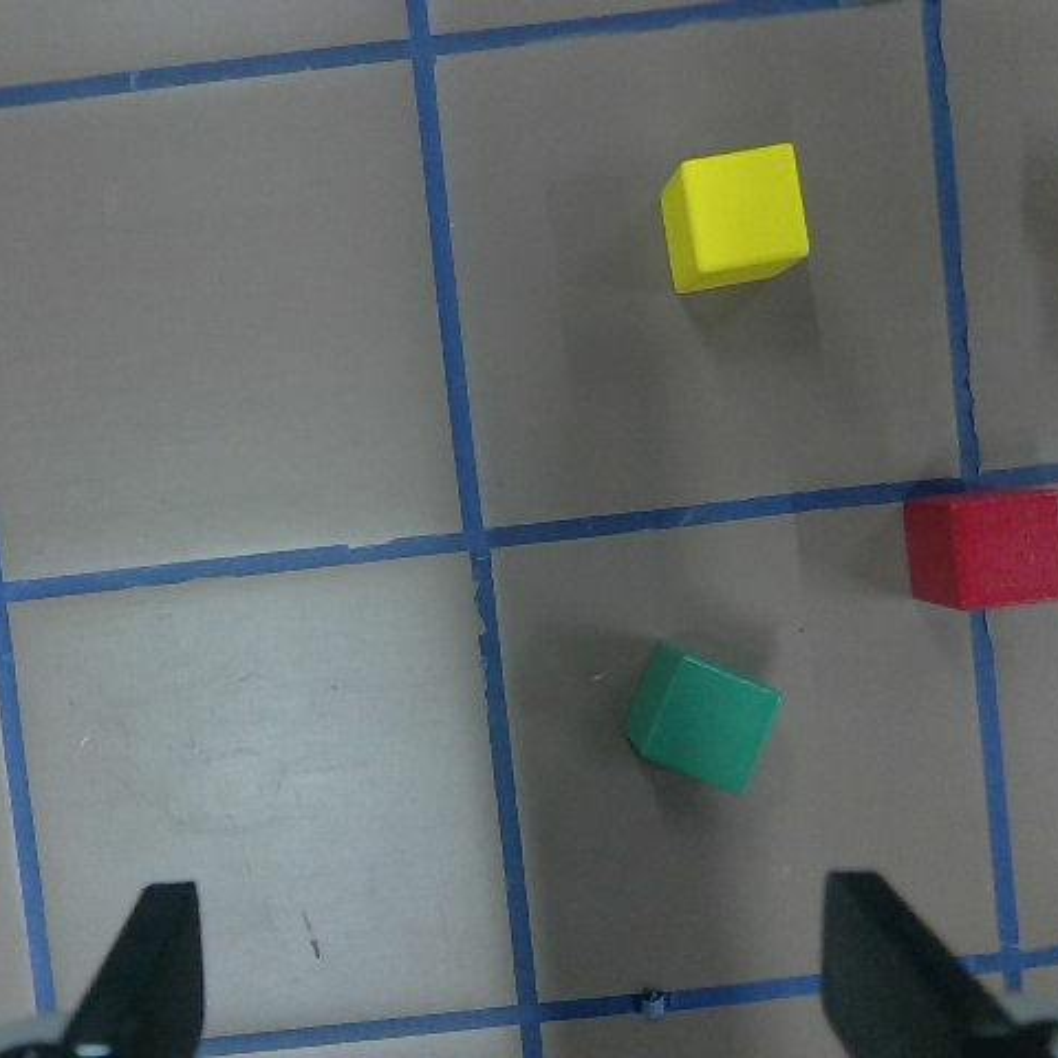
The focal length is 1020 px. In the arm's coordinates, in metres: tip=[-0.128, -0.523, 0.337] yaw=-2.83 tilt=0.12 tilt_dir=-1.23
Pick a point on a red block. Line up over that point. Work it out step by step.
Red block: pixel (984, 549)
Where the gripper would land: (460, 653)
Gap right in the picture ≈ 0.229 m
Gap up in the picture ≈ 0.045 m
Picture right, in the arm's axes = (cos(yaw), sin(yaw)) = (cos(-2.83), sin(-2.83)) = (-0.952, -0.307)
Picture up, in the arm's axes = (-sin(yaw), cos(yaw)) = (0.307, -0.952)
Move = gap right × picture right + gap up × picture up = 0.229 × (-0.952, -0.307) + 0.045 × (0.307, -0.952) = (-0.204, -0.113) m
New position = tip + move = (-0.128, -0.523) + (-0.204, -0.113) = (-0.332, -0.636) m
Distance to move = √((-0.204)² + (-0.113)²) = 0.233 m
Lined up before the move (within 0.02 m)? 0.233 ≥ 0.02, so no
